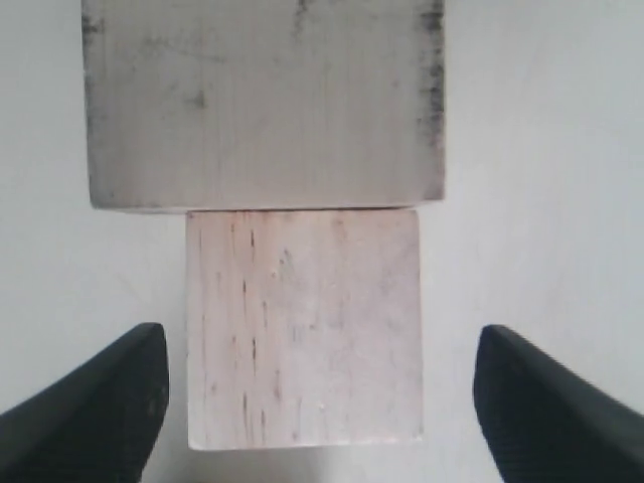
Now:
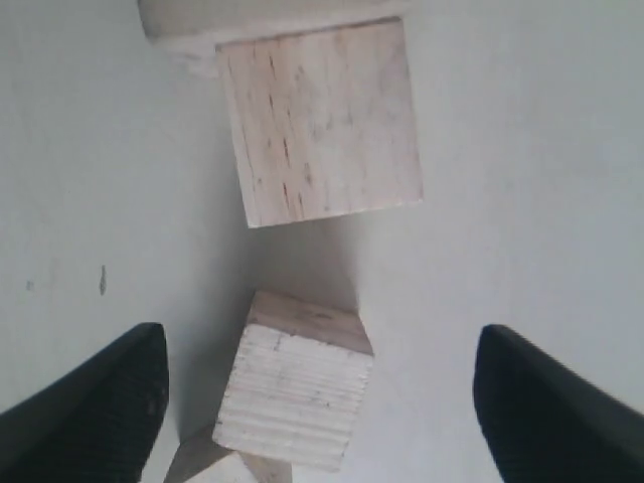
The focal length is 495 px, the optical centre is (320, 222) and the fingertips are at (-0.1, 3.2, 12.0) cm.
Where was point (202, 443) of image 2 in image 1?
out of view
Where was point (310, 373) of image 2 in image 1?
out of view
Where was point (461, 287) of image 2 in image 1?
out of view
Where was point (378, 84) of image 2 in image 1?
[381, 283]
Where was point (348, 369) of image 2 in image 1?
out of view
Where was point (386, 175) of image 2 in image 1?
[379, 402]
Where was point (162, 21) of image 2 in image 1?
[117, 187]
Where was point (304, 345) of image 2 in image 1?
out of view
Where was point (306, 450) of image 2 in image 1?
out of view
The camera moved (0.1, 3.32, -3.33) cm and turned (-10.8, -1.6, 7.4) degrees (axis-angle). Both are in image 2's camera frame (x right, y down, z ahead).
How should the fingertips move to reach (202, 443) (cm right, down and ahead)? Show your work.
Match in image 1: out of view, so can't triangulate
Estimated depth ≈ 22.4 cm
Right of the camera = (x − centre x) × depth / focal length = (202 − 320) × 22.4 / 495 = -5.3 cm
Down from the camera = (y − centre y) × depth / focal length = (443 − 222) × 22.4 / 495 = 10.0 cm
From the fingertips = (right, down, depth) − fingertips = (-5.3, 10.0, 22.4) − (-0.1, 3.2, 12.0) = (-5.2, 6.8, 10.4) cm
Would the fingertips close on that exact spot? no
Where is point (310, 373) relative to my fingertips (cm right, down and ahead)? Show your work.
Match in image 1: out of view, so can't triangulate
Estimated depth ≈ 18.4 cm
Right of the camera = (x − centre x) × depth / focal length = (310 − 320) × 18.4 / 495 = -0.4 cm
Down from the camera = (y − centre y) × depth / focal length = (373 − 222) × 18.4 / 495 = 5.6 cm
From the fingertips = (right, down, depth) − fingertips = (-0.4, 5.6, 18.4) − (-0.1, 3.2, 12.0) = (-0.3, 2.4, 6.4) cm
Would the fingertips close on that exact spot? no
